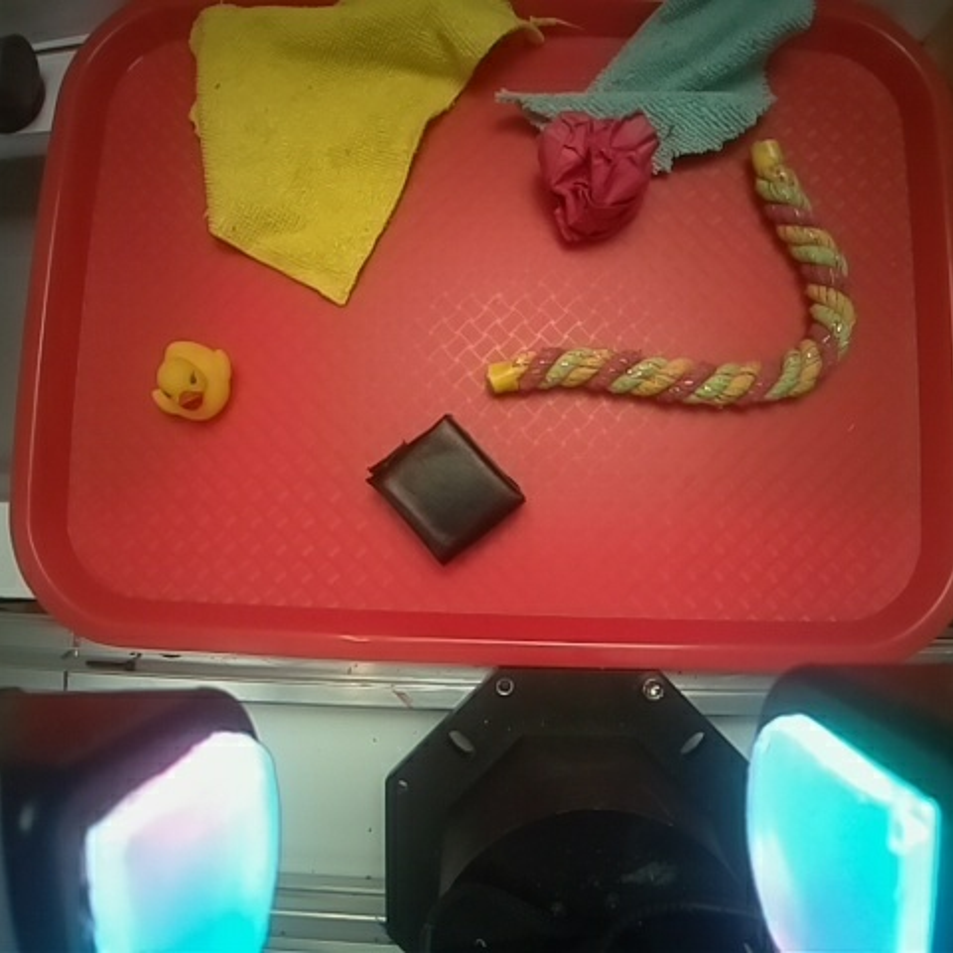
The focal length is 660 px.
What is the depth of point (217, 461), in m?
0.287
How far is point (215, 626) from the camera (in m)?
0.272
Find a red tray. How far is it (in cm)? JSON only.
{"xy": [685, 574], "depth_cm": 27.9}
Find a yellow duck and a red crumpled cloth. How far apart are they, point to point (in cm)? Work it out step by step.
Yellow duck: at (193, 382), depth ~ 26.6 cm
Red crumpled cloth: at (592, 175), depth ~ 25.9 cm
Offset in the image plane ~ 18.2 cm
Depth offset = 26.6 - 25.9 = 0.7 cm
Total distance = sqrt(offset in the image plane**2 + depth offset**2) = sqrt(18.2**2 + 0.7**2) = 18.2 cm
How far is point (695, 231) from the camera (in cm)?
28.9
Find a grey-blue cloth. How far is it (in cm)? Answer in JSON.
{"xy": [705, 70], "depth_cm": 28.3}
